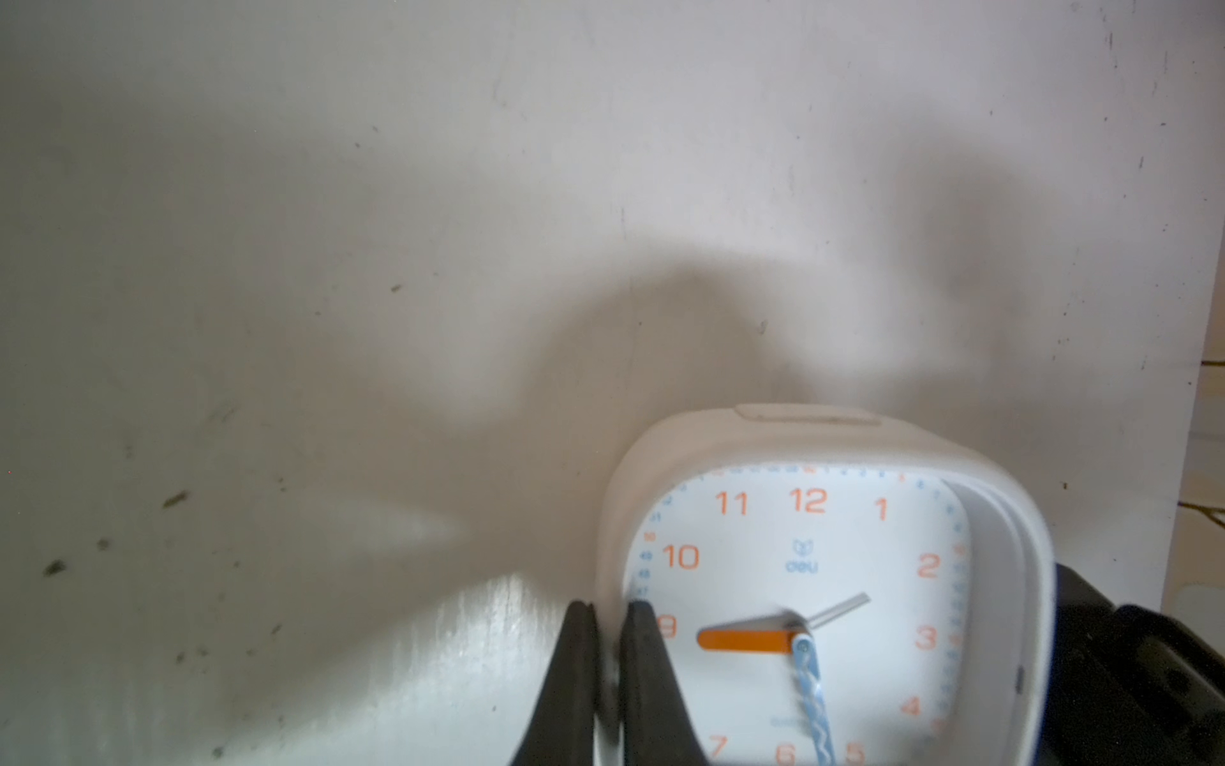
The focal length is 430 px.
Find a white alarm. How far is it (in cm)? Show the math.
Location: (836, 556)
Opposite edges: (596, 585), (1054, 585)
Size in pixels = 1054 - 596 = 458 px
Physical size ≈ 10.7 cm
Depth = focal length * physical size / size in pixels = 430 * 10.7 / 458 = 10.0 cm
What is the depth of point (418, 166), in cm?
8.8
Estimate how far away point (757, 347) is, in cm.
13.4
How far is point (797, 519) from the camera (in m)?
0.11
